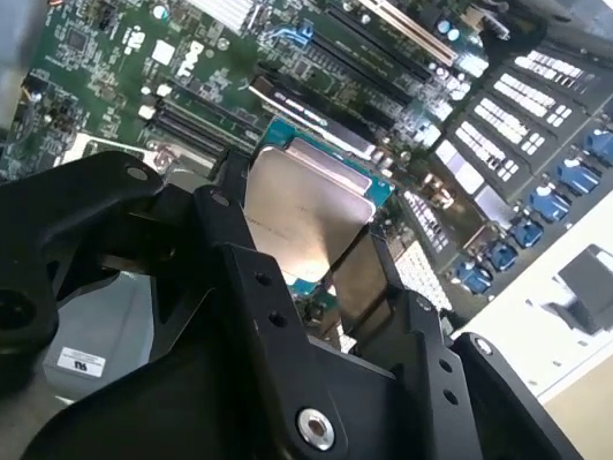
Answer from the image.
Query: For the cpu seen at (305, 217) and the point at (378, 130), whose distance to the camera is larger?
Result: the point at (378, 130)
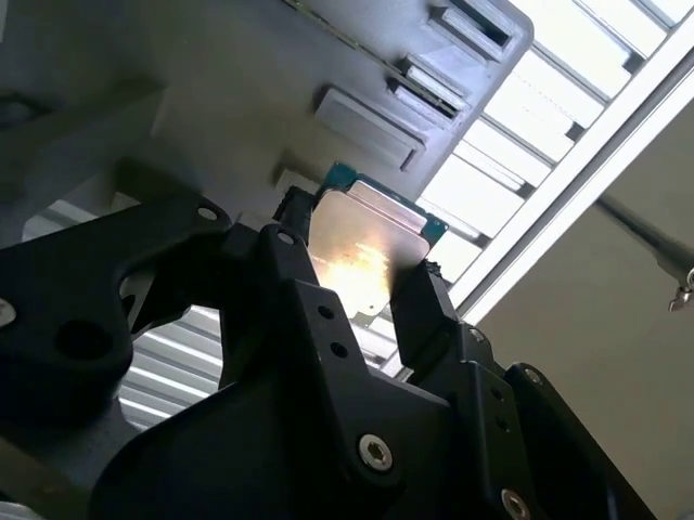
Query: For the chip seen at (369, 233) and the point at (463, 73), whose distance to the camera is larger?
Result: the point at (463, 73)
